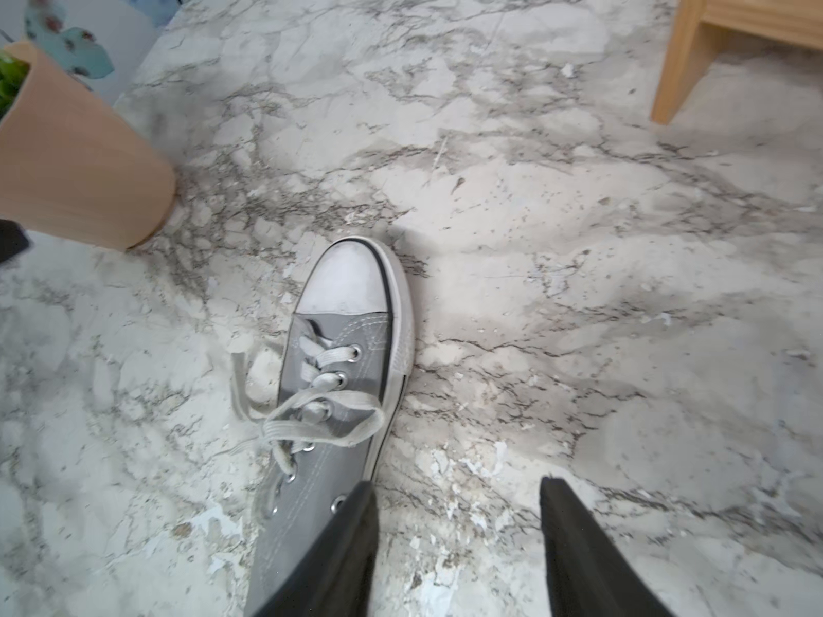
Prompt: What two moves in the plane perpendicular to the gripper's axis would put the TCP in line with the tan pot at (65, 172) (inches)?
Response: left by 12.4 inches, up by 2.1 inches

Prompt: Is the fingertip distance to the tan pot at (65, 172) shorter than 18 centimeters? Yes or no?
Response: no

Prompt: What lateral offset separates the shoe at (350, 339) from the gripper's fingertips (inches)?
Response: left by 2.3 inches

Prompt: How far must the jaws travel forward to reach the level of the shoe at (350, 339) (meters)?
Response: 0.109 meters

